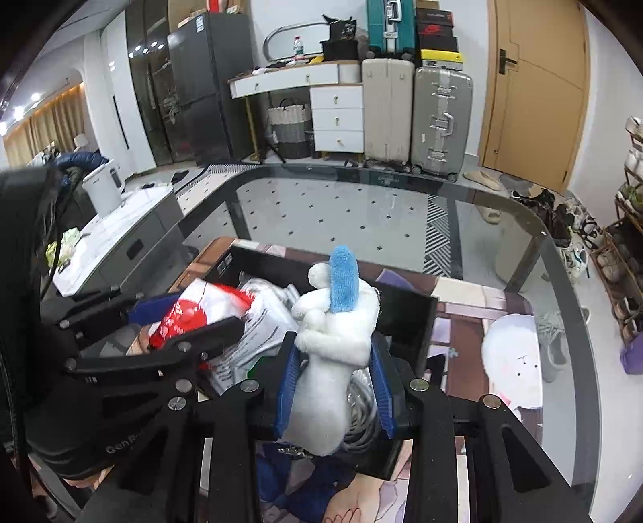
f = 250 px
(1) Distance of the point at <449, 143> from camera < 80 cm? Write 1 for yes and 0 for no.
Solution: 0
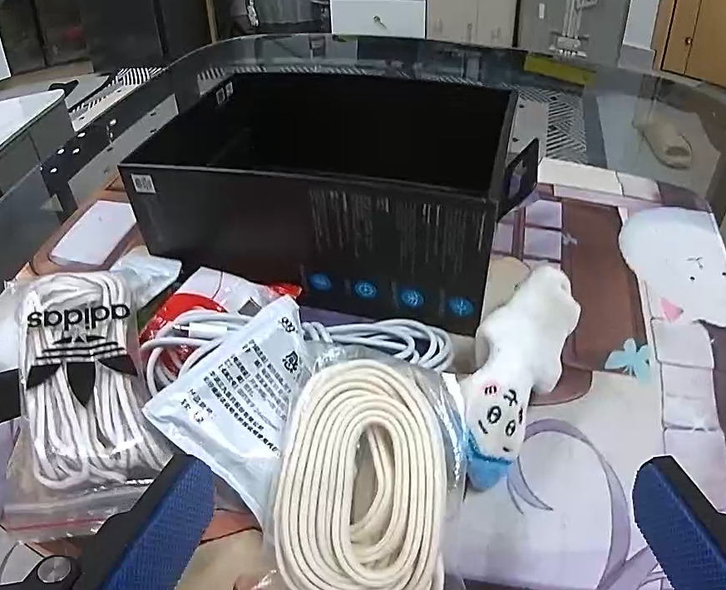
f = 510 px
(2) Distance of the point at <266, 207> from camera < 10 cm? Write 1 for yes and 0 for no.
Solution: 0
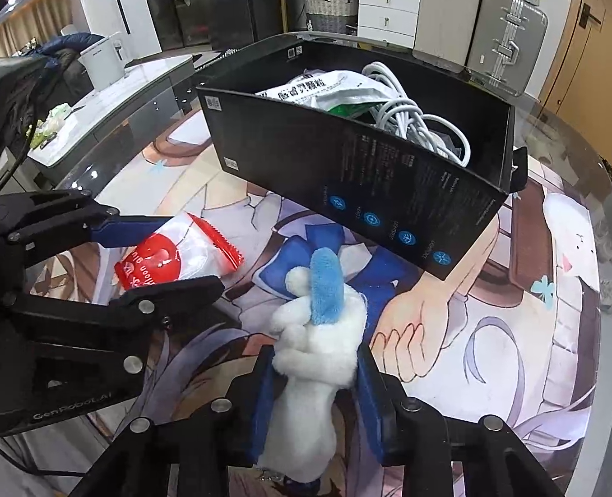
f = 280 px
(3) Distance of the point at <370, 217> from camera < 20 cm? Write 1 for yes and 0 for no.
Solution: 1
